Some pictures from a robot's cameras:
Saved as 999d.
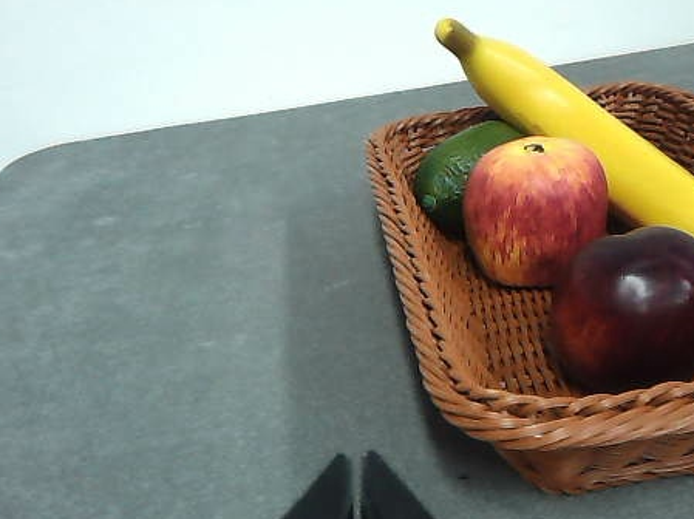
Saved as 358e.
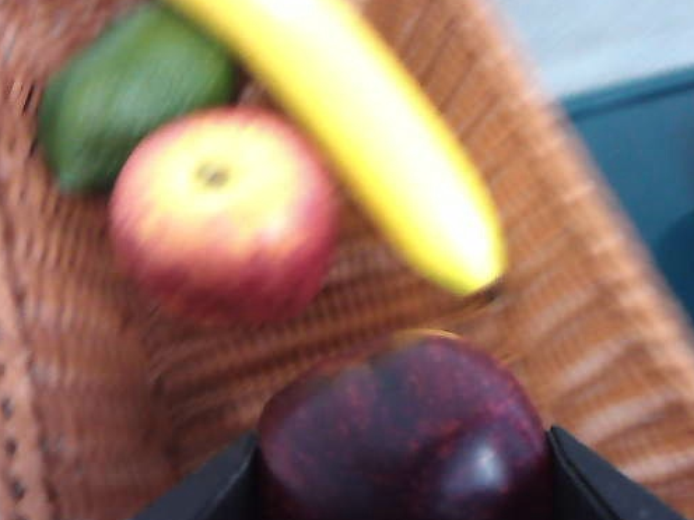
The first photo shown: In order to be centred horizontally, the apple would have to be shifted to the left.
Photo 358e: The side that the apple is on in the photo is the left.
